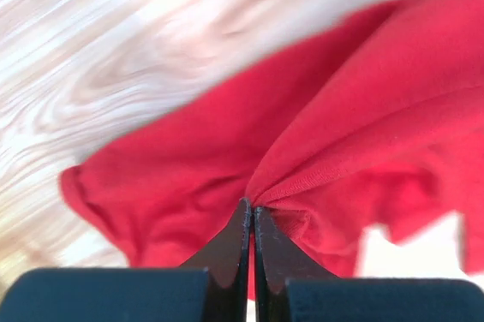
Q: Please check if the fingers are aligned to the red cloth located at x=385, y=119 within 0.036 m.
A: No
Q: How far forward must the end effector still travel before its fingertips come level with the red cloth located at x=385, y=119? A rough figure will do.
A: 3 in
